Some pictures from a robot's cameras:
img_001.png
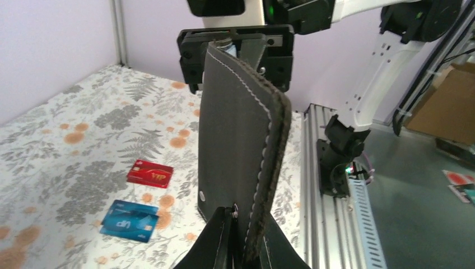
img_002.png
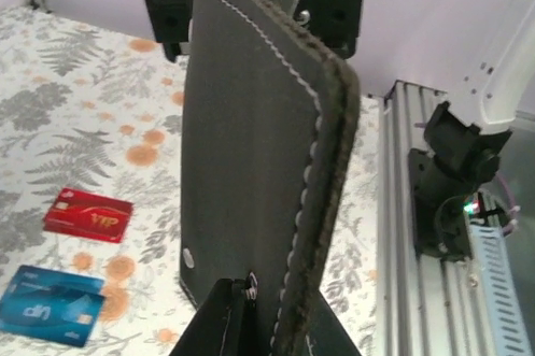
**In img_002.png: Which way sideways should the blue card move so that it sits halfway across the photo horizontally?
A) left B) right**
B)

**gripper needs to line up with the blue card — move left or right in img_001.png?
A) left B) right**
A)

